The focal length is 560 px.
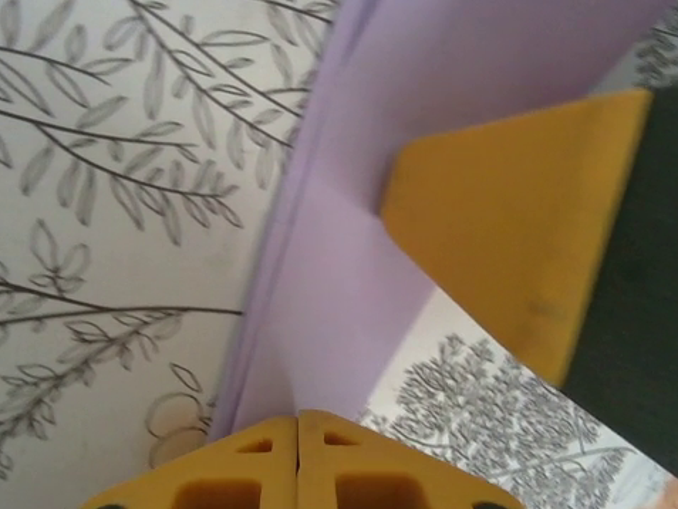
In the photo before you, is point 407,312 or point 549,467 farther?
point 549,467

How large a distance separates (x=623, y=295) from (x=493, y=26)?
0.059 meters

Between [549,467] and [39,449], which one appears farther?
[549,467]

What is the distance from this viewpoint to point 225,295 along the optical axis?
0.086 m

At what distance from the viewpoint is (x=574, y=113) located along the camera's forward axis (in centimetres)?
6.8

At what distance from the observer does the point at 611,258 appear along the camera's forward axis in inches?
2.60

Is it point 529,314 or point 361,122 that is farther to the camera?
point 361,122

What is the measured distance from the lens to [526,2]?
10.6 centimetres

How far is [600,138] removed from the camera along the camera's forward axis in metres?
0.065

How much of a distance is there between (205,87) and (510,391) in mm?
103

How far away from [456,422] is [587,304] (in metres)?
0.070

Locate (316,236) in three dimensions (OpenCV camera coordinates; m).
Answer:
(-0.004, -0.003, 0.093)

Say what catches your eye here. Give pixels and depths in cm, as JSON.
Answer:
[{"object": "tablecloth", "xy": [9, 178], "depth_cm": 6.4}]

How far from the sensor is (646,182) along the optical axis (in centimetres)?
6.4

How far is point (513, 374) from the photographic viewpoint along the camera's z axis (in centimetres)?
13.7

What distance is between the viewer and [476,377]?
0.129 metres

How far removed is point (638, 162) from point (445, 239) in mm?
27

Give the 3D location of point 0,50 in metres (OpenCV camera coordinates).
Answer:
(-0.039, -0.023, 0.060)
